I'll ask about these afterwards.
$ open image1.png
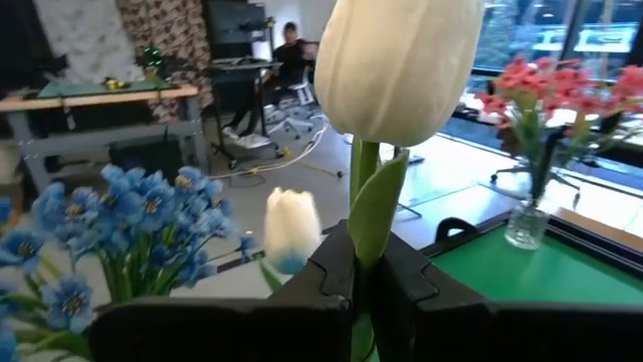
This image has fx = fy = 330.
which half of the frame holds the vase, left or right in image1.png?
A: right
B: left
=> A
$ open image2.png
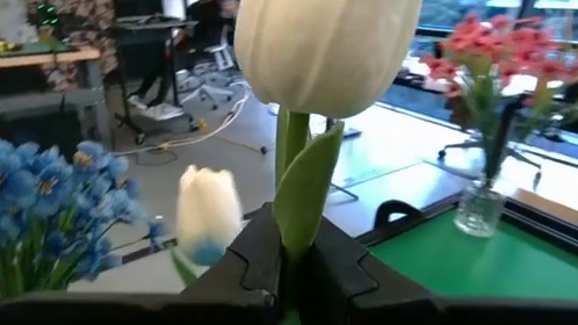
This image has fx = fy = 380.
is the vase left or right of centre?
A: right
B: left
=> A
